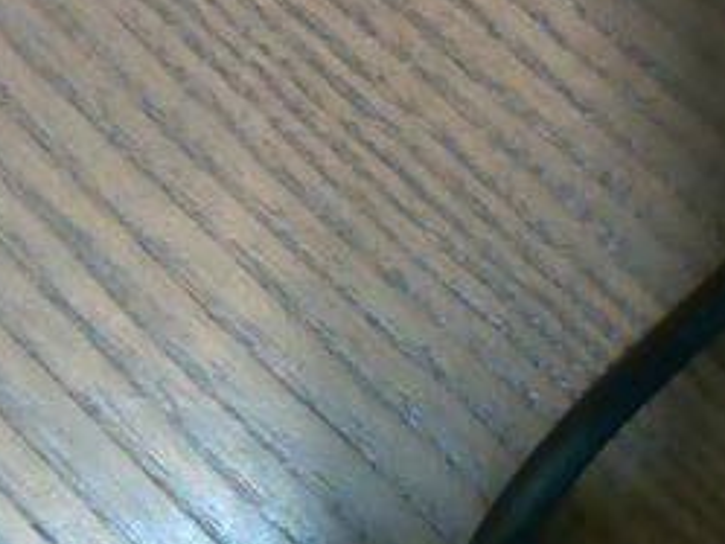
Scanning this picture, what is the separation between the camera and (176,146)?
0.11 m

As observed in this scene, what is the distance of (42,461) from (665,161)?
7.4cm

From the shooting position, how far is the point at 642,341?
96 millimetres

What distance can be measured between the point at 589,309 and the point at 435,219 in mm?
19

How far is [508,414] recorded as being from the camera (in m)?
0.10

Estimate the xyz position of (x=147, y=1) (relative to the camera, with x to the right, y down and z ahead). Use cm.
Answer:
(-2.3, -3.0, 11.1)

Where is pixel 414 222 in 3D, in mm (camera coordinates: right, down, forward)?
(6, -5, 102)

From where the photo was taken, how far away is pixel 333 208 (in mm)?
104

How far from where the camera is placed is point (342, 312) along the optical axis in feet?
0.33

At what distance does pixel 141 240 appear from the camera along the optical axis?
10.7 cm

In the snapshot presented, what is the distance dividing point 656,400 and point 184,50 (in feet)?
0.21

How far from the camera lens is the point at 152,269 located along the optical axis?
106 millimetres

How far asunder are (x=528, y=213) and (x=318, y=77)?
27 mm

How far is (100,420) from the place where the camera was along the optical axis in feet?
0.34

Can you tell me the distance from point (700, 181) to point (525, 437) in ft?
0.11

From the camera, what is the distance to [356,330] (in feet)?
0.33

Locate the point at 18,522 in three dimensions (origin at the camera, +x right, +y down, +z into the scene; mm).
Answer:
(-37, 27, 104)
